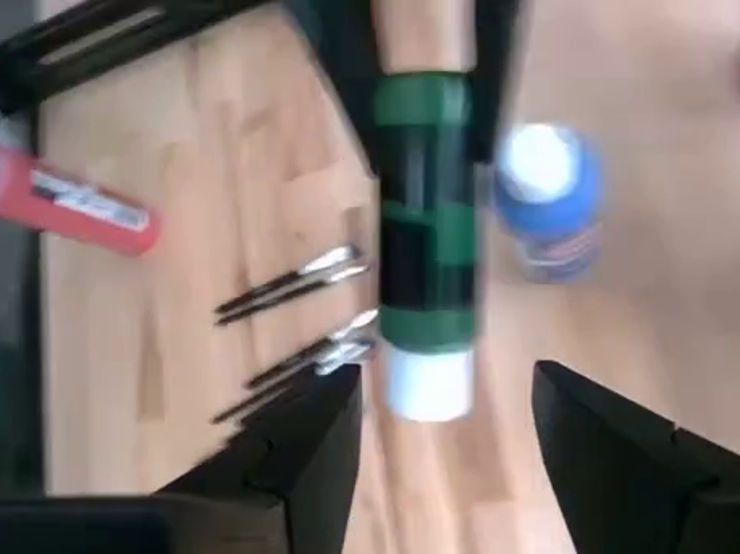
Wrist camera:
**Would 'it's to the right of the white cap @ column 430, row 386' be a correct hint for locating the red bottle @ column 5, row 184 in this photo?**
no

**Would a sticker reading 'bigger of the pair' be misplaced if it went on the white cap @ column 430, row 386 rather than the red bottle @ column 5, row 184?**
yes

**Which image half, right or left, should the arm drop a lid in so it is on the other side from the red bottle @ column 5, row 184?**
right

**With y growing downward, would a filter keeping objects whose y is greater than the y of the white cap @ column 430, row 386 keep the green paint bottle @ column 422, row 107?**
no

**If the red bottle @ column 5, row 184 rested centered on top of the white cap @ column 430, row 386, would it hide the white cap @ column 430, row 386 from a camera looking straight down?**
yes

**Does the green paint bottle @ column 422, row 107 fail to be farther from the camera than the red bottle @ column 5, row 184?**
yes

